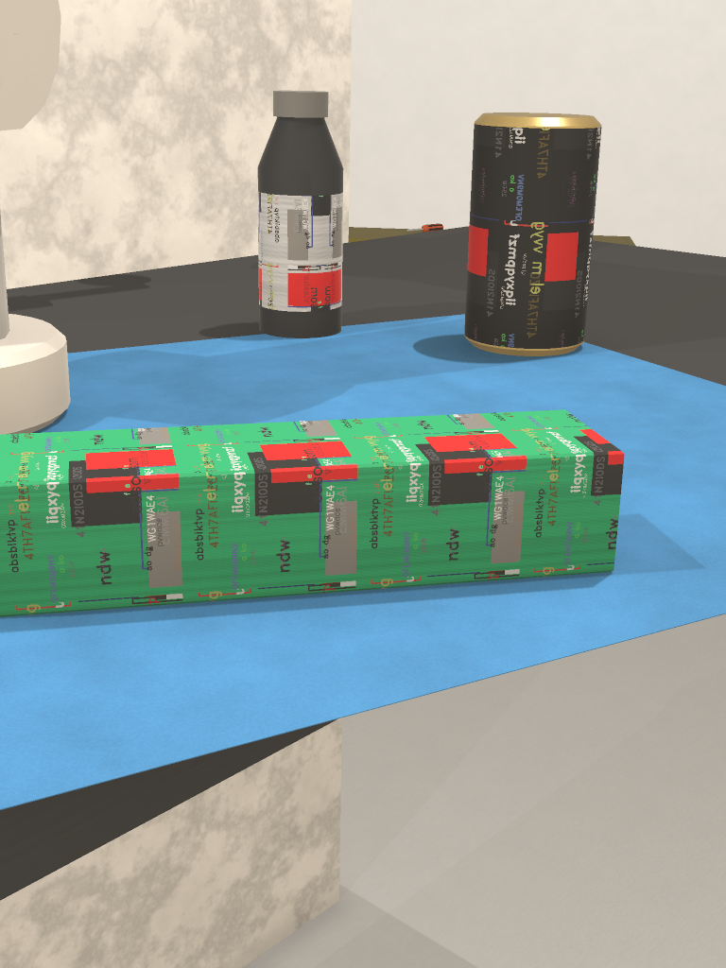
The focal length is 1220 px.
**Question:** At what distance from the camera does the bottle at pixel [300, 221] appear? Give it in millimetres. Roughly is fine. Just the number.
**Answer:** 659

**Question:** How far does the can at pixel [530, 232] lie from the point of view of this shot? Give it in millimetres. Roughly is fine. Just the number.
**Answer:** 623

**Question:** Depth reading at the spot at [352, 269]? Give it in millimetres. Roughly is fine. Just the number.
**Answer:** 907

